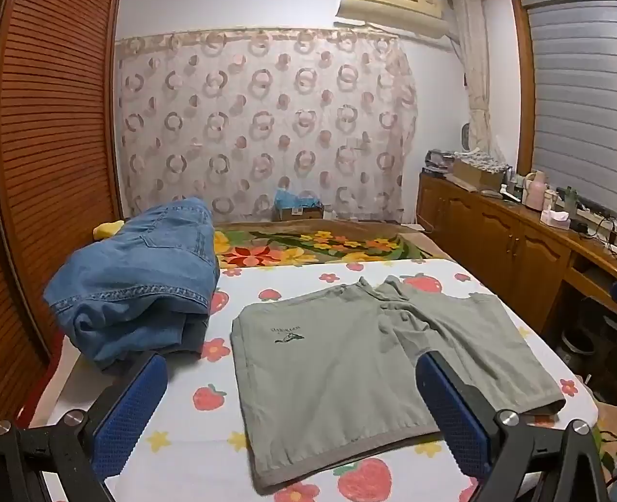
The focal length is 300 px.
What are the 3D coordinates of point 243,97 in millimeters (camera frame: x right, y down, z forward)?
(-429, -1064, 1848)

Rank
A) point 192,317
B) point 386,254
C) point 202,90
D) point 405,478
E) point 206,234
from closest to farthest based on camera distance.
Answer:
point 405,478
point 192,317
point 206,234
point 386,254
point 202,90

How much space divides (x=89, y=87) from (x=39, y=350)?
0.935 m

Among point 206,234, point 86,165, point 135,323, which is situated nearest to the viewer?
point 135,323

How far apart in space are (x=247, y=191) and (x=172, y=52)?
120.9 centimetres

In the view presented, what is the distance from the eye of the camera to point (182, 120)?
5.995ft

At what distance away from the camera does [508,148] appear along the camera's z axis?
169.3cm

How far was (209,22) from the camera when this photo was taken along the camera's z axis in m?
1.586

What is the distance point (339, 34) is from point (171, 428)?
7.675 ft

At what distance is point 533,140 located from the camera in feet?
4.952

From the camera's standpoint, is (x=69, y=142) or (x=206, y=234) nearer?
(x=206, y=234)

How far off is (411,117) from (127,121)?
208.8 centimetres

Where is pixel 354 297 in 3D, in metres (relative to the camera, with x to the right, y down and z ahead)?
(0.068, 0.067, 0.434)

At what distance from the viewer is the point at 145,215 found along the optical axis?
0.426 m

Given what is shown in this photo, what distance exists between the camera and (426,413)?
0.249 m

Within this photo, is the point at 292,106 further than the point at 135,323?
Yes

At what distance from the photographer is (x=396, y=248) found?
1365mm

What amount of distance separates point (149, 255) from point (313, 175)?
1920 millimetres

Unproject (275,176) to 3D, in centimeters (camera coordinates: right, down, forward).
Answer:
(-22.8, -53.0, 209.7)

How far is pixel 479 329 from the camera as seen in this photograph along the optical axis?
1.222 ft

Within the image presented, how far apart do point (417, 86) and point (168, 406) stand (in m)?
2.459

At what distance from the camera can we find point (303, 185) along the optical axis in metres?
2.150

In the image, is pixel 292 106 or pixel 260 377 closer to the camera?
pixel 260 377
